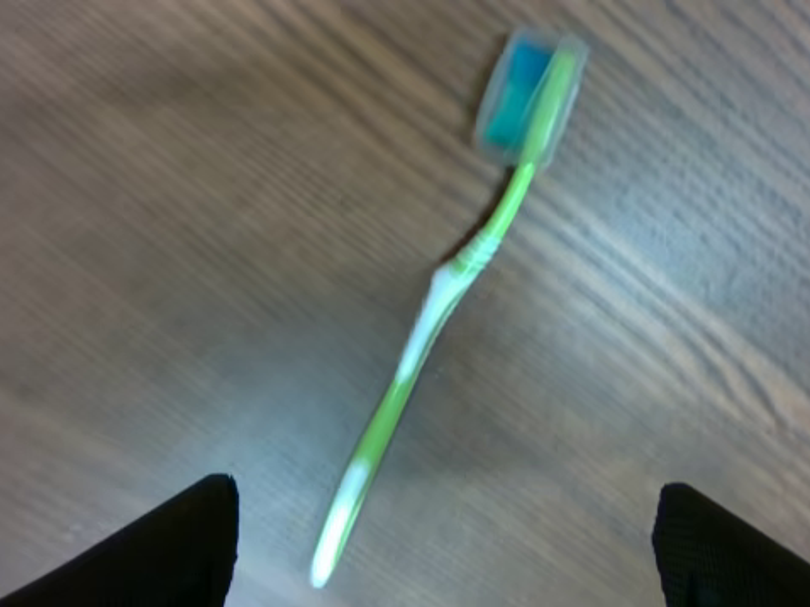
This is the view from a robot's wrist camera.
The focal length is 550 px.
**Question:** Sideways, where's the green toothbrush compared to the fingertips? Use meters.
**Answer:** 0.025 to the right

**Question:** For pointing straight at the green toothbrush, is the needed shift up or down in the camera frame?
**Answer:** up

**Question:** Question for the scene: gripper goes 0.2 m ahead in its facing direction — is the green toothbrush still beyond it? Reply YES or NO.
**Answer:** NO.

